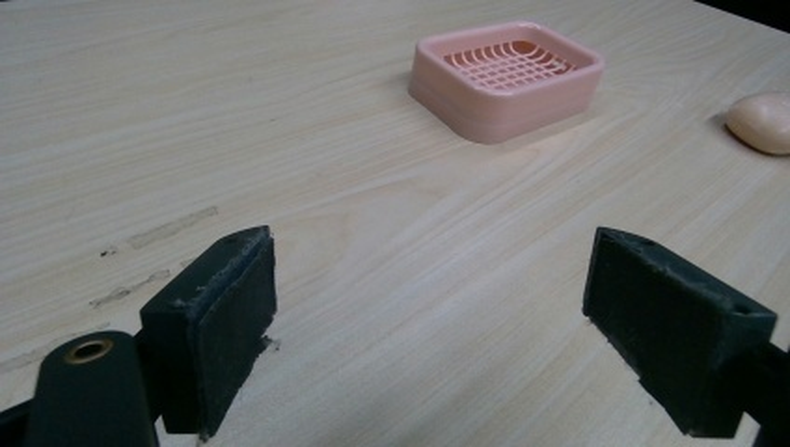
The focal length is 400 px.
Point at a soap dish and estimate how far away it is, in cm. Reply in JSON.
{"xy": [505, 79], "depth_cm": 27.8}
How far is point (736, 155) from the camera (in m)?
0.277
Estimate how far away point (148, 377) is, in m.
0.063
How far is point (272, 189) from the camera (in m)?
0.209
